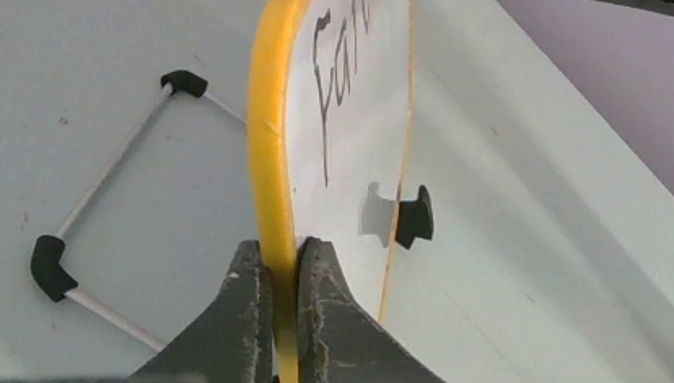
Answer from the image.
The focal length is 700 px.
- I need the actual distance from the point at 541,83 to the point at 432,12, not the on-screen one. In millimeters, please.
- 144 millimeters.
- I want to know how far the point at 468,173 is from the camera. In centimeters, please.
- 51.7 centimeters.
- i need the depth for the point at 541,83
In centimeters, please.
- 71.5 centimeters.
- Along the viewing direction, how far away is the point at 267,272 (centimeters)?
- 12.2 centimeters.
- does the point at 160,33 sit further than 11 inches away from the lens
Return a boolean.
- True
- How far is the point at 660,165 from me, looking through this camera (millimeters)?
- 800 millimeters.
